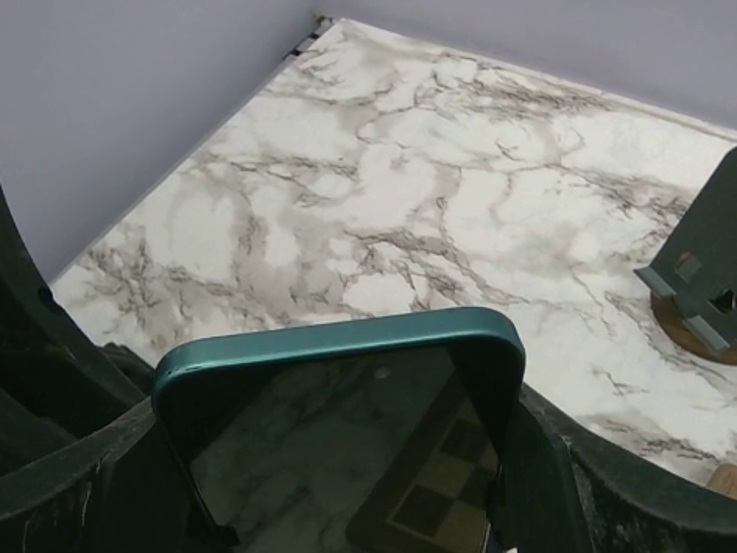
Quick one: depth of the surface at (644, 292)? 40.5 centimetres
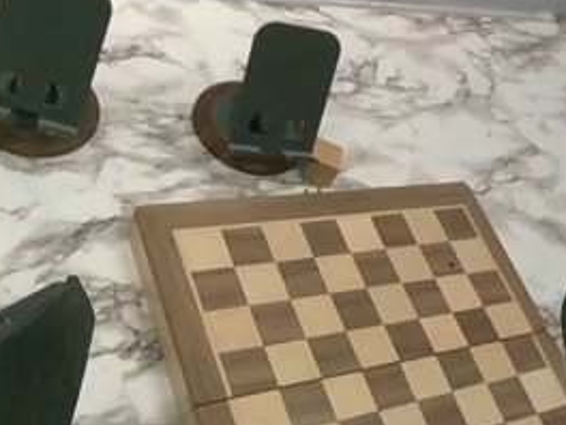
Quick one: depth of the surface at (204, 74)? 69.7 centimetres
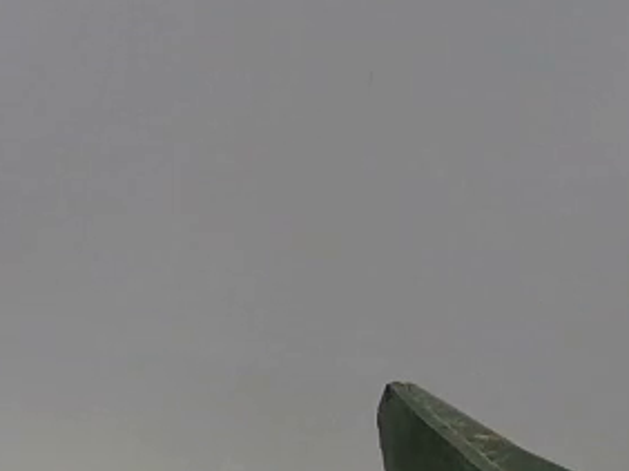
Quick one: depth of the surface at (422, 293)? 82.3 centimetres
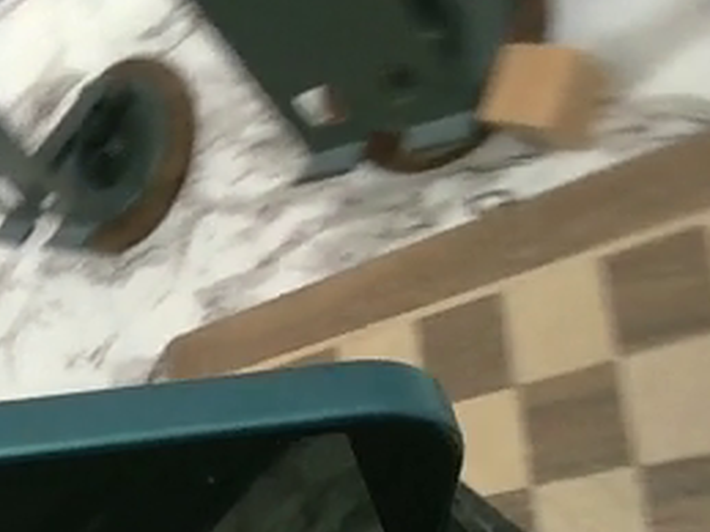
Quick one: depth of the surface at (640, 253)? 30.8 centimetres
